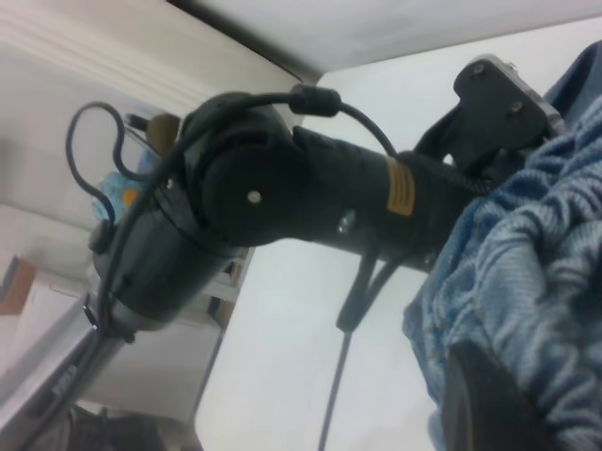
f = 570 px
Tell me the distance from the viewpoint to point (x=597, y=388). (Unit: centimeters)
Estimated at 10.1 centimeters.
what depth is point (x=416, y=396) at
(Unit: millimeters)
Depth: 437 millimeters.
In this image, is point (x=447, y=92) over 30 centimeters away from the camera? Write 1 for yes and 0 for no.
1
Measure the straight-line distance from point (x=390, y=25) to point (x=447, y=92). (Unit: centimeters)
Roughly 18.1 centimeters in a straight line.
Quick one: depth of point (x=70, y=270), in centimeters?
Approximately 225.6 centimeters.
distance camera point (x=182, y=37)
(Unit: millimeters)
I'd estimate 898 millimeters.
